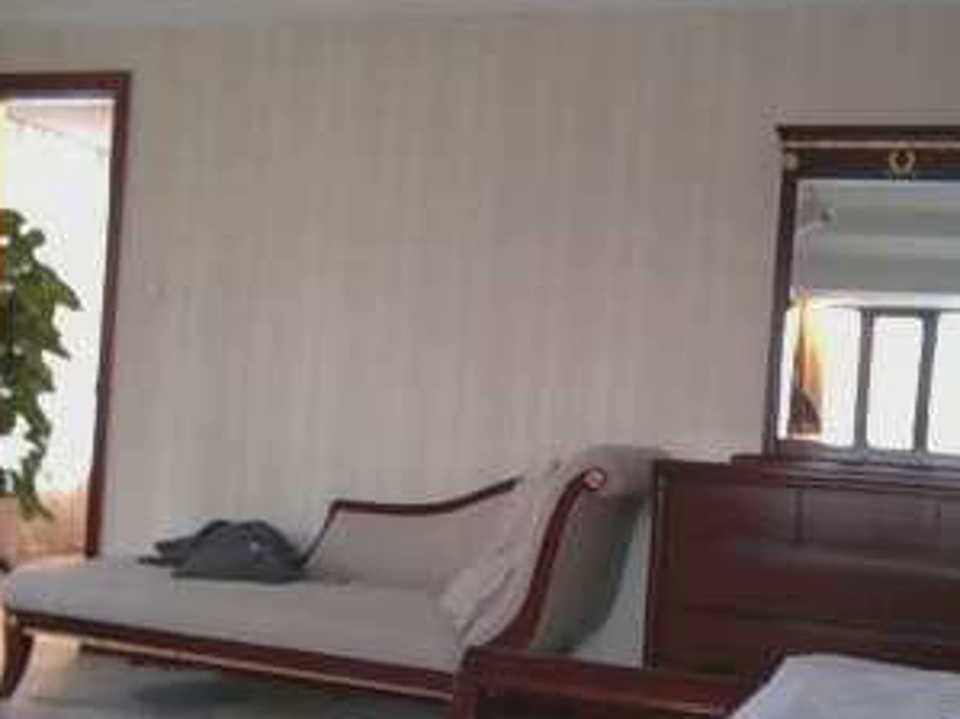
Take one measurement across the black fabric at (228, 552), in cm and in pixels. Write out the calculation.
True span ≈ 33.2 cm
Endpoints: (184, 552), (293, 552)
Span in pixels = 293 - 184 = 109 px
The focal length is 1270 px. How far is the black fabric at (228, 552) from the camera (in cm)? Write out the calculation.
Depth = focal length * true span / span in pixels = 1270 * 33.2 / 109 = 386.8 cm
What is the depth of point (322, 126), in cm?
411.4
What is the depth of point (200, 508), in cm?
423.2
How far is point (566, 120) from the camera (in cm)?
389.0
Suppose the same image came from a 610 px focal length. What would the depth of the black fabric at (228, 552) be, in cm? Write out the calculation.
Depth = focal length * true span / span in pixels = 610 * 33.2 / 109 = 185.8 cm
